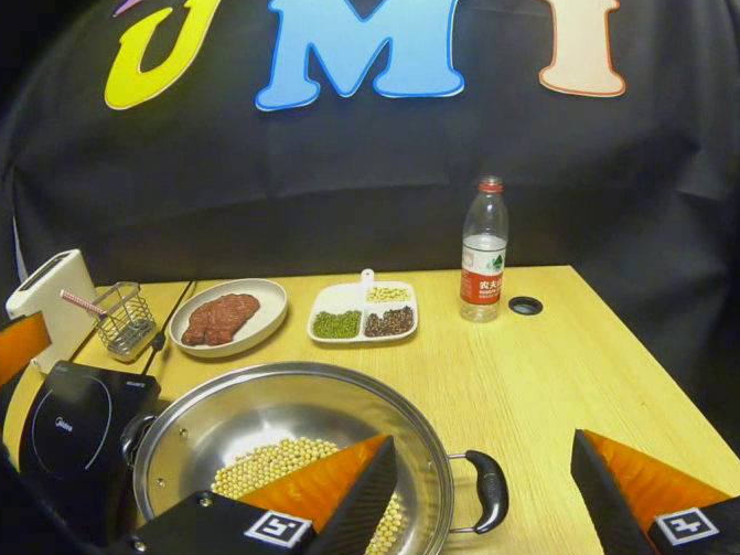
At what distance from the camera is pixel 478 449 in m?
0.286

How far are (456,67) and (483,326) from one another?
46.5 centimetres

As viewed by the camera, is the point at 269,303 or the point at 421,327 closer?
the point at 421,327

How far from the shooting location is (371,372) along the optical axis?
41.9 cm

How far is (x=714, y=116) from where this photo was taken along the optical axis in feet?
1.127

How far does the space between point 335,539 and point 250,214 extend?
2.078 ft

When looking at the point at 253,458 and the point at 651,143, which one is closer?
the point at 253,458

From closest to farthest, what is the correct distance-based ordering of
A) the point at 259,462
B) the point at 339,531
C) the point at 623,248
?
the point at 339,531
the point at 259,462
the point at 623,248

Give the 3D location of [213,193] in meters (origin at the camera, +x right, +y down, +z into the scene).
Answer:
(-0.310, -0.176, 0.616)

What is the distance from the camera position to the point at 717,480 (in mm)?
151

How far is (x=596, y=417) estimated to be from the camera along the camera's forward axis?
281 millimetres

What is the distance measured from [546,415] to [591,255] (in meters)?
0.436

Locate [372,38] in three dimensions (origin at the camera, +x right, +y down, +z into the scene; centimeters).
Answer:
(-3.7, -43.7, 45.8)

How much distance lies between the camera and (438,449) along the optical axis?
222 millimetres

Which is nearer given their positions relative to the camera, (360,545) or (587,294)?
(360,545)

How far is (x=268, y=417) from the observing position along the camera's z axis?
0.329 meters

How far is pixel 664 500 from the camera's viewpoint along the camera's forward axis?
0.055 m

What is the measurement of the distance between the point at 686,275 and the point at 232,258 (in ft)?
2.995

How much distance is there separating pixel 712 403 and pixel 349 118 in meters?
0.966

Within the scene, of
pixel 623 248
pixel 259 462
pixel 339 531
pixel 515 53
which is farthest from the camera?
pixel 623 248

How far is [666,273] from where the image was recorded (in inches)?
20.42

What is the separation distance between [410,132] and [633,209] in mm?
442

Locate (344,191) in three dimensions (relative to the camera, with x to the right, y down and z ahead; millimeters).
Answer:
(-50, -165, 595)
